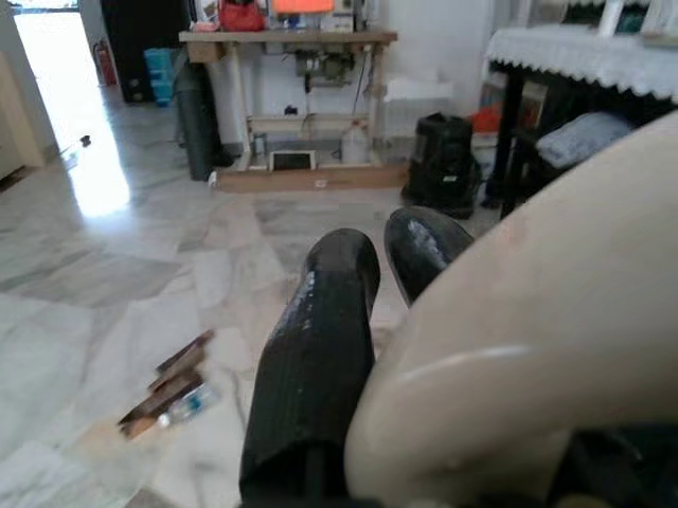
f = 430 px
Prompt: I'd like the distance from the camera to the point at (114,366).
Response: 114.0cm

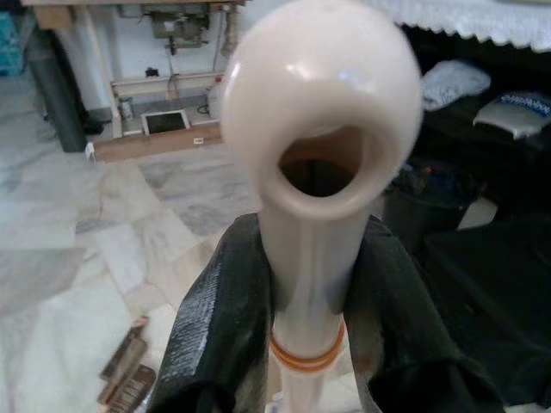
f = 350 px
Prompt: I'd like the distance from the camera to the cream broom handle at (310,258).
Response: 6.9cm

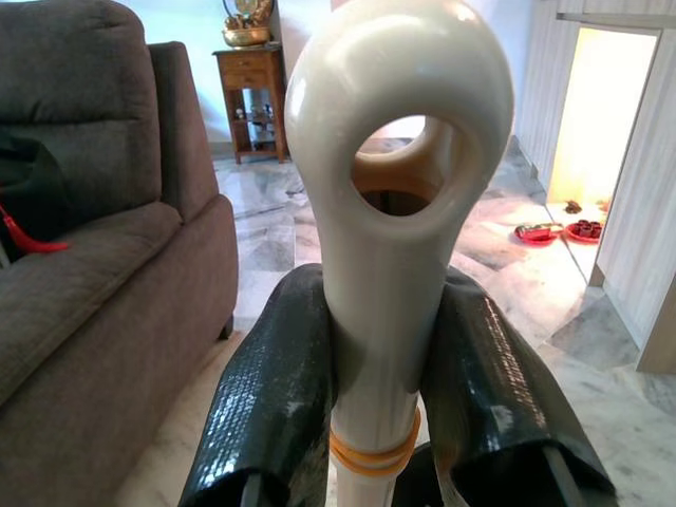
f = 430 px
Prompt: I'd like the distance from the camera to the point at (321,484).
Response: 6.8cm

